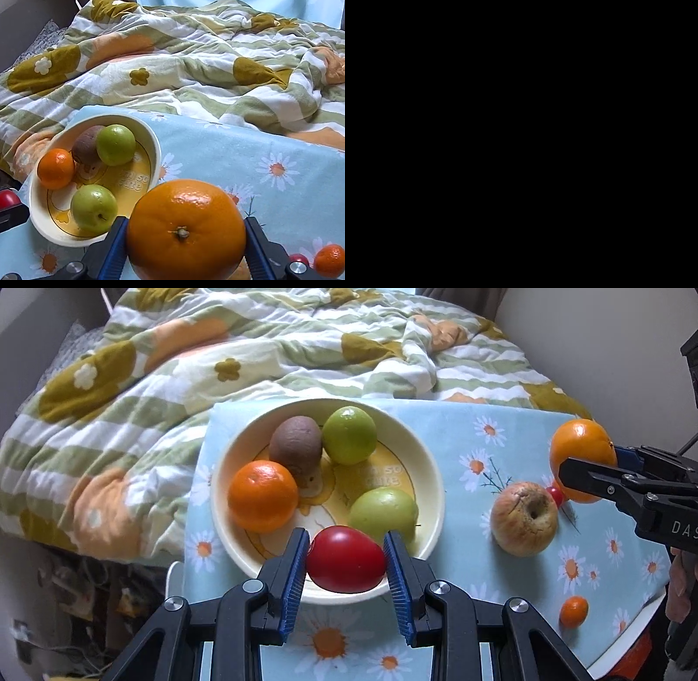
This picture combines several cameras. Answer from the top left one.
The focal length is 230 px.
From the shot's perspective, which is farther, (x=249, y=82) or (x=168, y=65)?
(x=168, y=65)

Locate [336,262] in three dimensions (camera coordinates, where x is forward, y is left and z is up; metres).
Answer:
(0.155, -0.154, -0.111)

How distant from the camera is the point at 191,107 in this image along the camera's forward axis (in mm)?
590

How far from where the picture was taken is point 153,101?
0.670m

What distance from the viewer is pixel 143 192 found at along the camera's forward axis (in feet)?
0.899

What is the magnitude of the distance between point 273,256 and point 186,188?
4.7cm

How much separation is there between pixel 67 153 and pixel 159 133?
13.6cm

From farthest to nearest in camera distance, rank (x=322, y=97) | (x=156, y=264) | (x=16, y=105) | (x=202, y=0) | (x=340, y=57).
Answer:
(x=202, y=0) > (x=16, y=105) > (x=340, y=57) > (x=322, y=97) > (x=156, y=264)

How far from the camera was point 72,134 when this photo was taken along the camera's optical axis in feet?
1.118

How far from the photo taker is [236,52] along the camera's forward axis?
2.253ft

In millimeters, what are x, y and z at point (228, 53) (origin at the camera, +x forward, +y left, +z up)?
(686, -171, 276)

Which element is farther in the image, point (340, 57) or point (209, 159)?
point (340, 57)

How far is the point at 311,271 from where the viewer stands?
0.061 meters

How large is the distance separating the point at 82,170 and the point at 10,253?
177mm

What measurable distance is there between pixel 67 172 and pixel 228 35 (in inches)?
33.72

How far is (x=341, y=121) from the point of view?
50.7 cm

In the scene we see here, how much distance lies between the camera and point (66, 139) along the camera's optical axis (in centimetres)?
33.7

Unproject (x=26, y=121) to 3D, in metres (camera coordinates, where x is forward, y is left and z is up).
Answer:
(0.728, 0.529, 0.079)

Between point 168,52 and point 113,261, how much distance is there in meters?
0.842

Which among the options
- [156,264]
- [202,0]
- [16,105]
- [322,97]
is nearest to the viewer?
[156,264]

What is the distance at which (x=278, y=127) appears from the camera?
1.617 ft

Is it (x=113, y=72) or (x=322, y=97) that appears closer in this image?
(x=322, y=97)

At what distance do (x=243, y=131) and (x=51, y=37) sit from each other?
50.51 inches
